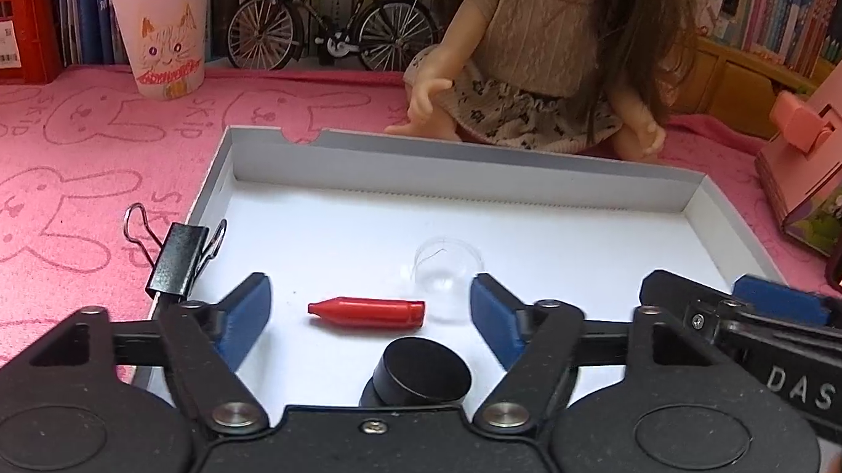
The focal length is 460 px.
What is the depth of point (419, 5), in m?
0.354
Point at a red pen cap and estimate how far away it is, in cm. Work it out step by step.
Pixel: (367, 312)
Endpoints: (307, 311), (424, 316)
Apparent size = √((424 - 307)² + (316 - 311)²) = 117 px
Actual size ≈ 4.6 cm
Depth = focal length · actual size / apparent size = 460 · 4.6 / 117 = 18.1 cm
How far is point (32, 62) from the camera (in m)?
0.303
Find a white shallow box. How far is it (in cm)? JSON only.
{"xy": [277, 145], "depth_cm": 23.3}
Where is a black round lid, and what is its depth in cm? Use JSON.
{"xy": [425, 377], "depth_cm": 14.7}
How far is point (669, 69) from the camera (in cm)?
31.9
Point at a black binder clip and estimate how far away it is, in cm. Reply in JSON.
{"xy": [180, 260], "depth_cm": 15.1}
